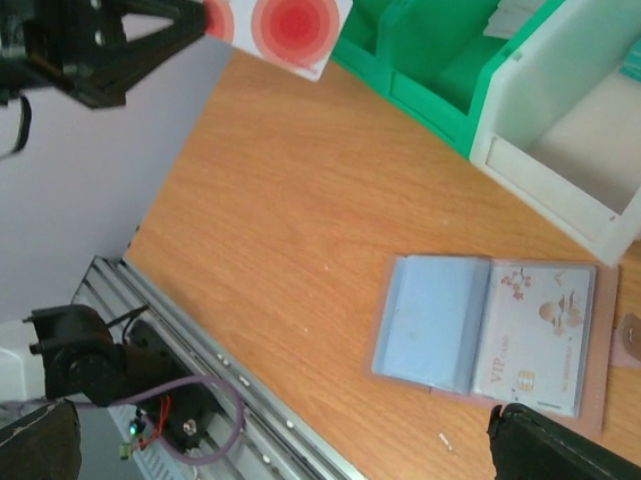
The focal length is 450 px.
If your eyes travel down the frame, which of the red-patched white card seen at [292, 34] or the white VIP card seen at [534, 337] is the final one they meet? the white VIP card
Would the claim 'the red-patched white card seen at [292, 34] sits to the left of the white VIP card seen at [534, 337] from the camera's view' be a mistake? no
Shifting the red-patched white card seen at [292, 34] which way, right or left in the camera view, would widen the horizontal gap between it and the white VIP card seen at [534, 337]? left
